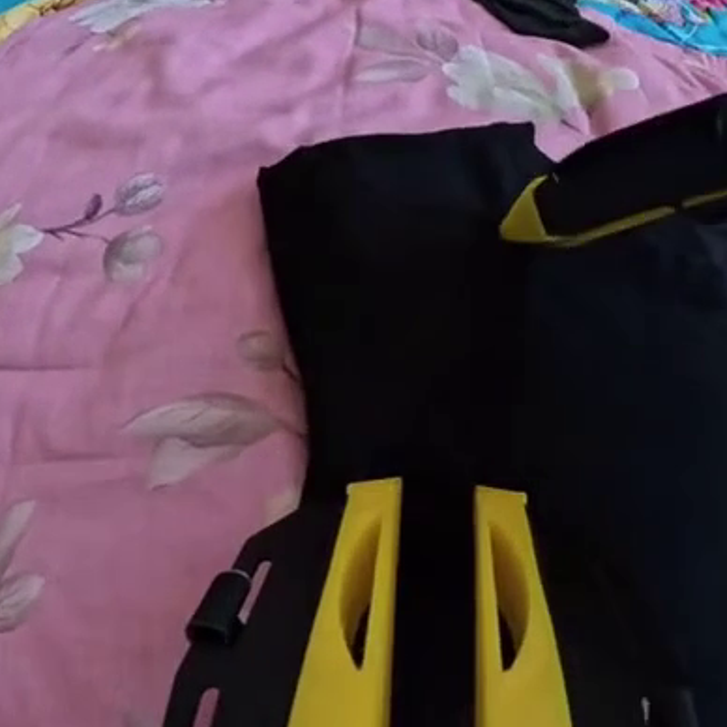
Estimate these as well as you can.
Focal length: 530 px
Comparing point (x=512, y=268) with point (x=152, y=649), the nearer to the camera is point (x=152, y=649).
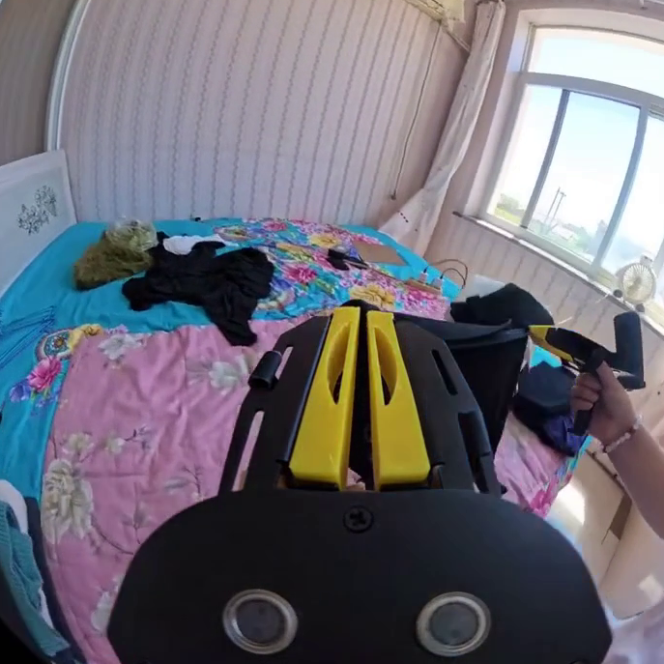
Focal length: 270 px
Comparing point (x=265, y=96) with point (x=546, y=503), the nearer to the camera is point (x=546, y=503).
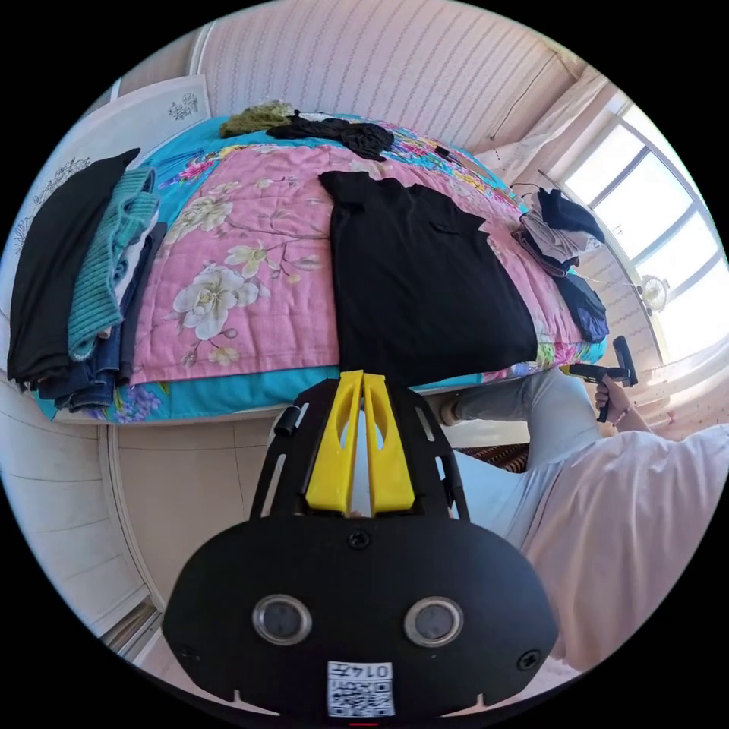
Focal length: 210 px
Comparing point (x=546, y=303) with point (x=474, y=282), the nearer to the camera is point (x=474, y=282).
